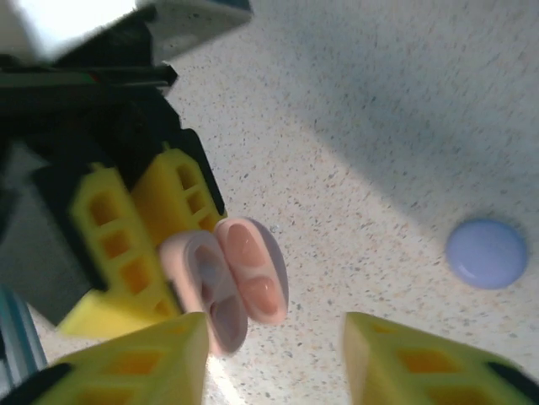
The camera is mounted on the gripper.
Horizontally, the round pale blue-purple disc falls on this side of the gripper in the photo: right
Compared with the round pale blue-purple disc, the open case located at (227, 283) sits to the left in the photo.
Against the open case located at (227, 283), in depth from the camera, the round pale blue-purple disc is farther.
